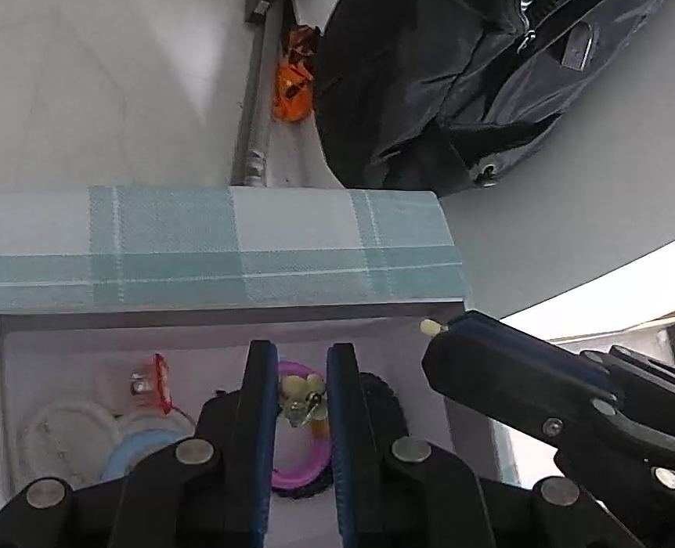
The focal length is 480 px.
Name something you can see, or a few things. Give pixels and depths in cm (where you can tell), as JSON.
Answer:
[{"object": "pink bracelet", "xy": [300, 479]}, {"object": "black beaded bracelet", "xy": [382, 405]}, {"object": "shallow grey tray", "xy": [221, 322], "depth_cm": 16.3}, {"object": "greenish charm", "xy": [300, 401], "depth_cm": 12.4}, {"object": "white bangle", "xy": [65, 432]}, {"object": "light-blue ring", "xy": [143, 448]}]

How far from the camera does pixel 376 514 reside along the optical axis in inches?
2.76

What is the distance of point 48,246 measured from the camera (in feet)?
0.575

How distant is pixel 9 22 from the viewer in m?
0.617

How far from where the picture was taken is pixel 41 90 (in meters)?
0.622

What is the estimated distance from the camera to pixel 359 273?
26.2cm

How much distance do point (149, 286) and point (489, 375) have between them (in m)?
0.144

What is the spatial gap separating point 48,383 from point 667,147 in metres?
0.447

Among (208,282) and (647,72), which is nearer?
(208,282)

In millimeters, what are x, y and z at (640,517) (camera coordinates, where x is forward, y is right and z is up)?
(76, 63, -51)

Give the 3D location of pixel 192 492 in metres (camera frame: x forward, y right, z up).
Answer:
(0.072, -0.023, -0.037)

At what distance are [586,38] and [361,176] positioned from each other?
9.82 inches

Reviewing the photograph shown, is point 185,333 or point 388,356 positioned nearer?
point 185,333

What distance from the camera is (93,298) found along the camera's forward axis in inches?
7.12

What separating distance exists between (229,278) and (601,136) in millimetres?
355

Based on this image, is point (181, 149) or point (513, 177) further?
point (181, 149)

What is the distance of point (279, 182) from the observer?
2.577ft

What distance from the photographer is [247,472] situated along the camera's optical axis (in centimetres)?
7.7
